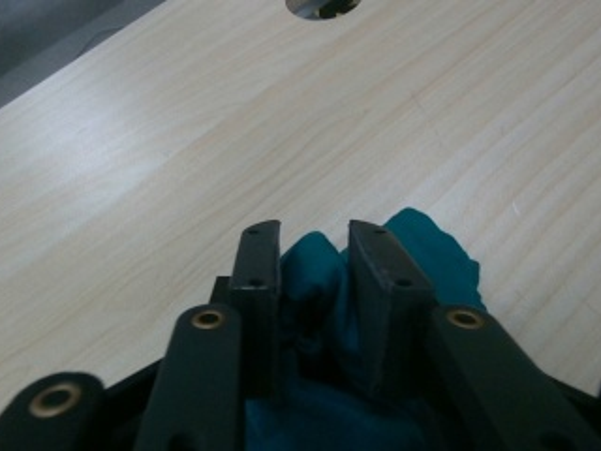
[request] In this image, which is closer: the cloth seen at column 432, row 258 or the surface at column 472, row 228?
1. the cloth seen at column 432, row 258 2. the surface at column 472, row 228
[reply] 1.
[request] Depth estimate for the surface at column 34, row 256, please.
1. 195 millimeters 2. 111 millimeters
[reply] 1.
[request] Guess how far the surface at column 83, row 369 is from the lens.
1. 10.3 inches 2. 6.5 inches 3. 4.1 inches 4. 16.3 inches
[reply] 2.
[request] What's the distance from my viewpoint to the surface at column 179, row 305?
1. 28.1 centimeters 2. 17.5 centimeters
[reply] 2.
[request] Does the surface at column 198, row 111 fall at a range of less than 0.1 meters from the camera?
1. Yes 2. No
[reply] 2.
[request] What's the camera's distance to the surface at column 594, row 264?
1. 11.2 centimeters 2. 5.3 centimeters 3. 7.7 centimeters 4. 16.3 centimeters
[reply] 4.
